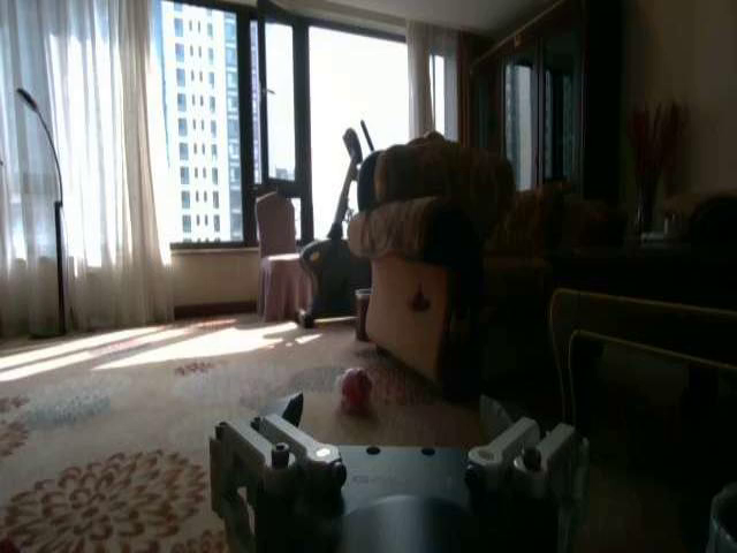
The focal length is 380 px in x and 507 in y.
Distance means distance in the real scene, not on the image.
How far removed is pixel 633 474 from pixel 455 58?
4114 millimetres

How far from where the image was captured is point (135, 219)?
3.280 metres

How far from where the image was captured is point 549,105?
3.455 m

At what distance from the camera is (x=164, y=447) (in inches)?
51.85

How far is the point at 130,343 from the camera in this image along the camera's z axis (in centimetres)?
264.9

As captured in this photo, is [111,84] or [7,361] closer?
[7,361]

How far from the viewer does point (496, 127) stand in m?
4.182

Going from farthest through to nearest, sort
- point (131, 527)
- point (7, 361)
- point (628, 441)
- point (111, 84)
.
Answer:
point (111, 84) → point (7, 361) → point (628, 441) → point (131, 527)

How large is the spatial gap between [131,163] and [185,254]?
730mm

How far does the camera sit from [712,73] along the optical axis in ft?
8.170

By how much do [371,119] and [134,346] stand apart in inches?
115.96

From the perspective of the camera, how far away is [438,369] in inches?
64.15

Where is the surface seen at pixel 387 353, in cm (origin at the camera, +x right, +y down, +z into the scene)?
(8.5, 33.1, 231.8)

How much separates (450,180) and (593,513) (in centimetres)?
159.2

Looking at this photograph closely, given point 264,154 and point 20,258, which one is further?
point 264,154

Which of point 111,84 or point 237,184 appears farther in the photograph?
point 237,184

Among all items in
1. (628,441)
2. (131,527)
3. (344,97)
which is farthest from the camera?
(344,97)

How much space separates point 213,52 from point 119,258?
68.08 inches

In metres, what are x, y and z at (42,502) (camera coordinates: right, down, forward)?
(-0.933, 0.467, 1.051)

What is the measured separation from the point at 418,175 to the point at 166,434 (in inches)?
62.68

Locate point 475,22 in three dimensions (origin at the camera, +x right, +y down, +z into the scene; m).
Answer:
(1.129, -2.166, 4.161)

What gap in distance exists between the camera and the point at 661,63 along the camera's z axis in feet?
9.092

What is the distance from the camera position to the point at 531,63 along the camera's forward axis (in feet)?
11.895
